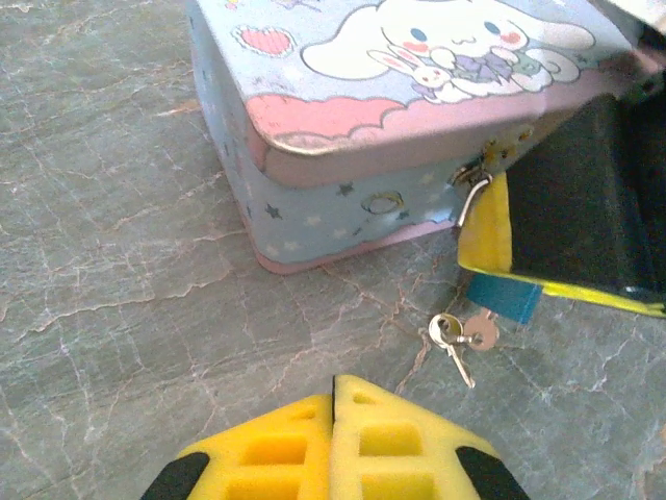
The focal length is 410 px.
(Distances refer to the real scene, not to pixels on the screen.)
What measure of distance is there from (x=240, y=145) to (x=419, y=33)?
2.90 inches

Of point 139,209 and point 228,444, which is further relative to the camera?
point 139,209

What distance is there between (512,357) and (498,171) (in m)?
0.078

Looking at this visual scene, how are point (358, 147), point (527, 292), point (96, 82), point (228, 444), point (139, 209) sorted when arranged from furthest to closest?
point (96, 82) → point (139, 209) → point (527, 292) → point (358, 147) → point (228, 444)

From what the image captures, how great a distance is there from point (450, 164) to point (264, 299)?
0.087 meters

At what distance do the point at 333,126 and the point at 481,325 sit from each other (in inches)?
4.27

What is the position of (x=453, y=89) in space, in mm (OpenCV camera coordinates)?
(39, -51, 128)

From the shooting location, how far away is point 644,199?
10.4 centimetres

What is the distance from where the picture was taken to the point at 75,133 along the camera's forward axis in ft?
0.631

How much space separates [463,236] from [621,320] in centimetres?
9.7

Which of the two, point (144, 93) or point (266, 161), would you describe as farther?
point (144, 93)

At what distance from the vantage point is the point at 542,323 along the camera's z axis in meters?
0.181

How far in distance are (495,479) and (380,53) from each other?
122 millimetres

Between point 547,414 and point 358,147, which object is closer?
point 358,147

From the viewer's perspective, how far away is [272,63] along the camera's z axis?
0.399ft

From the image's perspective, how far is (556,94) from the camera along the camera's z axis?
0.138m

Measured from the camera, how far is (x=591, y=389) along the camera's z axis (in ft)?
0.552

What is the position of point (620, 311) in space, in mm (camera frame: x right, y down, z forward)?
(138, 29, 191)

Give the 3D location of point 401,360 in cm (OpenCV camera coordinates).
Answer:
(2.9, 4.3, 16.1)

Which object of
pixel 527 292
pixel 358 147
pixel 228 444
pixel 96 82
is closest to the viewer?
pixel 228 444

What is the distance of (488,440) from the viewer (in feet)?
0.495

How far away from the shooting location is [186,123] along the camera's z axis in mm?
208

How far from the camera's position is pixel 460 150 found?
0.133 metres
